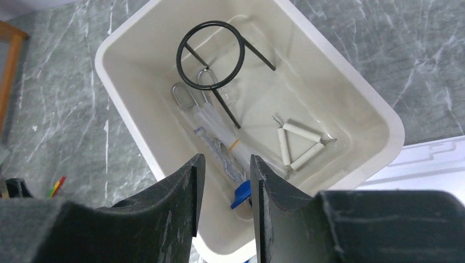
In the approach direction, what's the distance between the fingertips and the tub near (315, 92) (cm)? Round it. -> 16
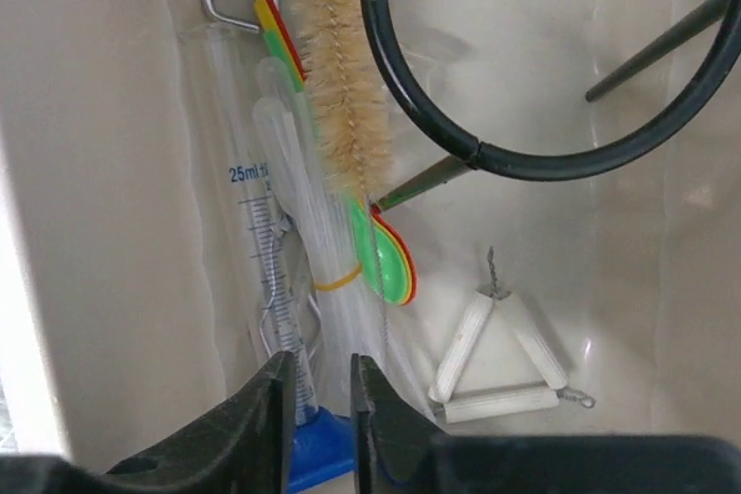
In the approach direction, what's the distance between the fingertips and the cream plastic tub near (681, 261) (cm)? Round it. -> 6
